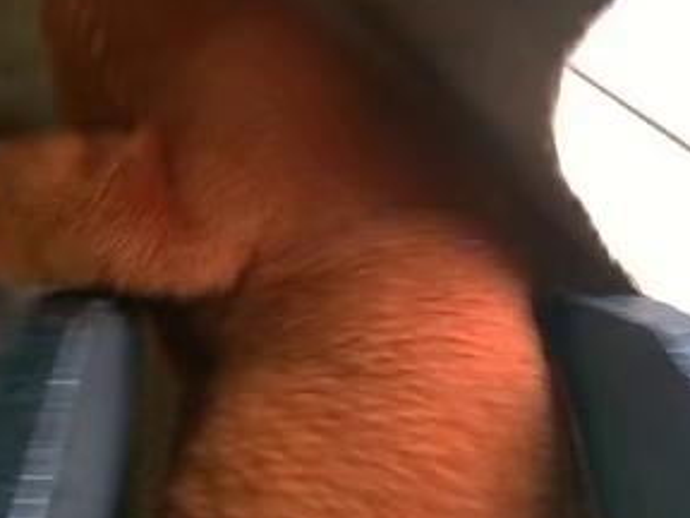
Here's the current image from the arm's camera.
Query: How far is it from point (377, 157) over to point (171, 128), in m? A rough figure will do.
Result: approx. 0.02 meters
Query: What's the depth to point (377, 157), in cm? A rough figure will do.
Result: approx. 10 centimeters
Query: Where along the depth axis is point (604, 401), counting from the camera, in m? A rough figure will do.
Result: approx. 0.09 meters
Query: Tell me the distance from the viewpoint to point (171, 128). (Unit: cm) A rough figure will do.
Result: approx. 10 centimeters
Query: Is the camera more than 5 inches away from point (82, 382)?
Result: no
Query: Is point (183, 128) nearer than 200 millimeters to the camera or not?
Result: yes
